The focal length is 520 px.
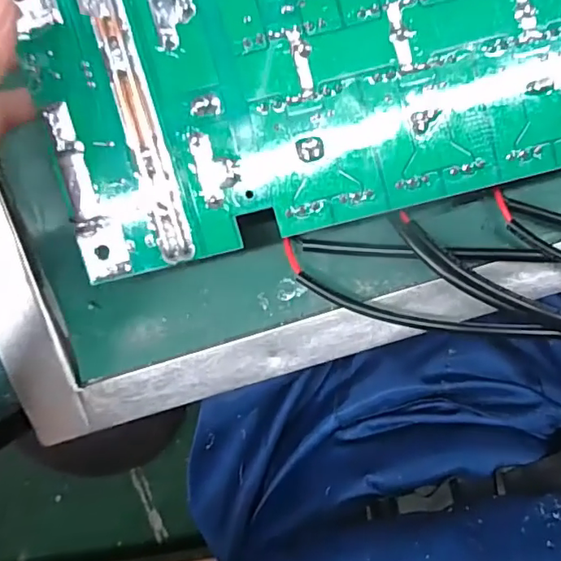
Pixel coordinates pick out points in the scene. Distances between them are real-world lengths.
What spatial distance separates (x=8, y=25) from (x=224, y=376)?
0.576ft

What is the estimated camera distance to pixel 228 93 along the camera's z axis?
20.8 centimetres

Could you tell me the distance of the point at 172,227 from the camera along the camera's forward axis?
0.730ft

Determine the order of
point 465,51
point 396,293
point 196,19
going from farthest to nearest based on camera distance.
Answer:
point 396,293
point 196,19
point 465,51

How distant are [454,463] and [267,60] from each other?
0.795ft

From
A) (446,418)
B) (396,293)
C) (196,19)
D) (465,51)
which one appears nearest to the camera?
(465,51)

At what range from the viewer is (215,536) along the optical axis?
0.44m

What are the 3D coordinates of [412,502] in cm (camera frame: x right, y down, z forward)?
(7.5, 12.1, 28.9)

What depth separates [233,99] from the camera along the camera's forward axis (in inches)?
8.20

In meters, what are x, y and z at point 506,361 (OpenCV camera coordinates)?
(0.158, 0.056, 0.345)

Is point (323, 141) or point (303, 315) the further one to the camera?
point (303, 315)

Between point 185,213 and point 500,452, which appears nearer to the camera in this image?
point 185,213

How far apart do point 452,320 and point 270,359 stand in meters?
0.10

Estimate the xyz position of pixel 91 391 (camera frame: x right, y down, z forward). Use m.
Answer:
(-0.093, 0.055, 0.306)

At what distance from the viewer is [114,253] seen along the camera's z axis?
0.23 metres

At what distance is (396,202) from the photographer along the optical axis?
202mm

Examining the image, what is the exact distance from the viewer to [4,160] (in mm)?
290

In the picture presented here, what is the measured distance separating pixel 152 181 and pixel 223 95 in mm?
45

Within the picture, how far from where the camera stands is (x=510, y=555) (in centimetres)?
20.4

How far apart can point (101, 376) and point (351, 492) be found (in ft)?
0.50

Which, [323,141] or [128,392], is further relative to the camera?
[128,392]

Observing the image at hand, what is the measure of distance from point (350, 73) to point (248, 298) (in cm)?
13.1

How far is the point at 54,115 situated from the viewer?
22.4cm
